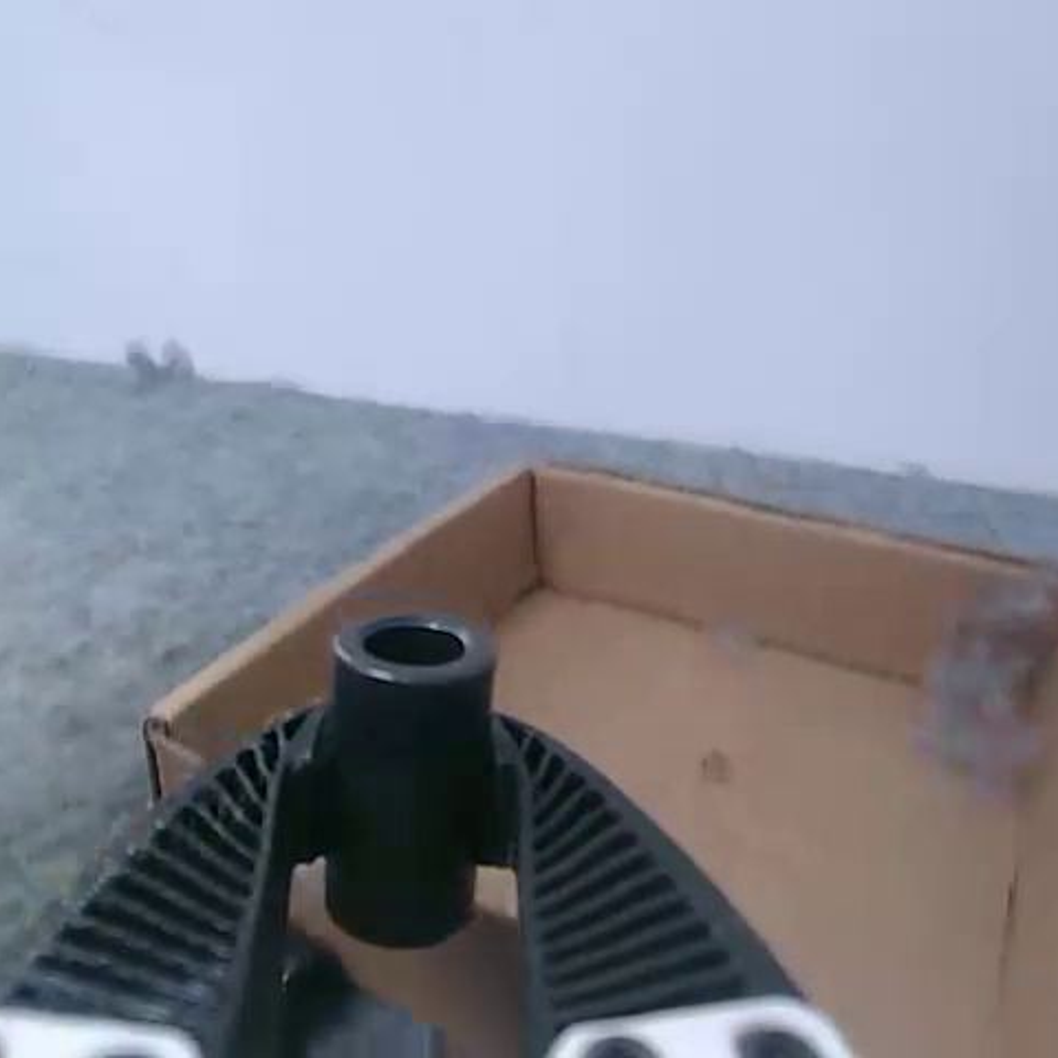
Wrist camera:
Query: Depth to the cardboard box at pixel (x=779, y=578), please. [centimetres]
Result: The camera is 27.0 centimetres from the cardboard box at pixel (x=779, y=578).
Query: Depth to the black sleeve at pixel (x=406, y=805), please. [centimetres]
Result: The camera is 10.9 centimetres from the black sleeve at pixel (x=406, y=805).
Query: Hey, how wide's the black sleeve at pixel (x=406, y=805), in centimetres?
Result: Approximately 2.1 centimetres.
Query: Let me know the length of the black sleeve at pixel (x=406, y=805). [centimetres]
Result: About 3.8 centimetres, I think.
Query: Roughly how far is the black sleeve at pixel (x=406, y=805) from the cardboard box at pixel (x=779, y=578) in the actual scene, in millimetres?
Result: Somewhere around 186 millimetres.
